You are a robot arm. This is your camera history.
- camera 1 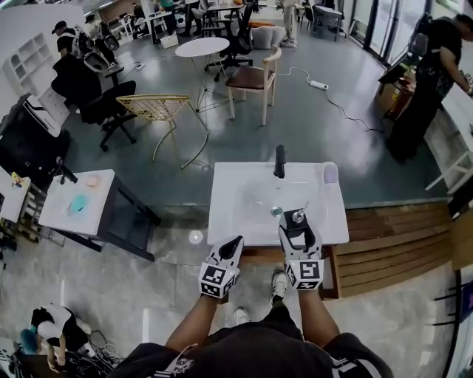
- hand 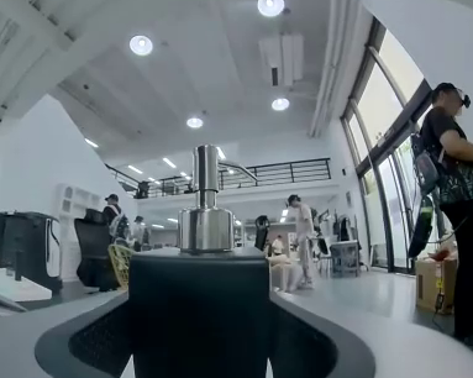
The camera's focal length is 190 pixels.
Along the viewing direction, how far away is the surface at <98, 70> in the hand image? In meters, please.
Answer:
3.99 m.
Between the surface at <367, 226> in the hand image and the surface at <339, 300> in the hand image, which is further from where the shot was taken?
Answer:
The surface at <367, 226> in the hand image, by depth.
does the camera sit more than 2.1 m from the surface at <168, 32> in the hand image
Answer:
Yes
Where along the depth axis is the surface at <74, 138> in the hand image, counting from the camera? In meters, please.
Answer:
Close to 3.14 m.
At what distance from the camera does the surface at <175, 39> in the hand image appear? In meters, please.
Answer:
Roughly 3.69 m from the viewpoint.
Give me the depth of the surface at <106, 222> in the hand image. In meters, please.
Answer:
1.83 m.
